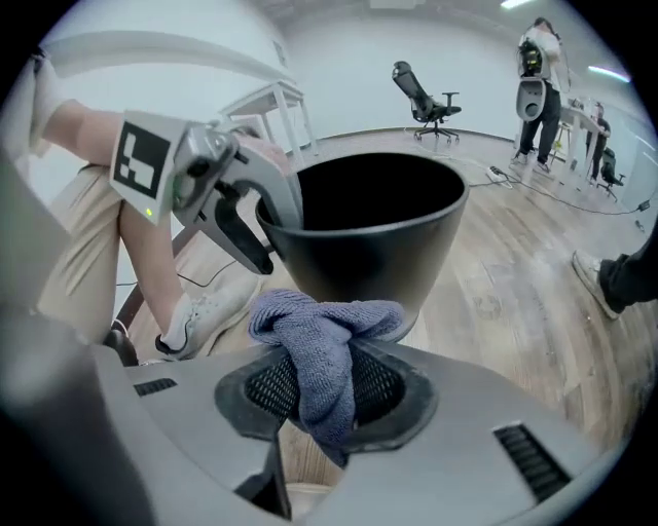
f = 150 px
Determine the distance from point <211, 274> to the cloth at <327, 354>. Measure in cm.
63.3 centimeters
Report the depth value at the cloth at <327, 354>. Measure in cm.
7.7 centimeters
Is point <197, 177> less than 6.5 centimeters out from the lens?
no
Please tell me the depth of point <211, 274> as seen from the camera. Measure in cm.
52.0 centimeters
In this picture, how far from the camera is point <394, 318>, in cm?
10.0 centimeters
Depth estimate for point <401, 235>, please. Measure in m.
0.092 meters
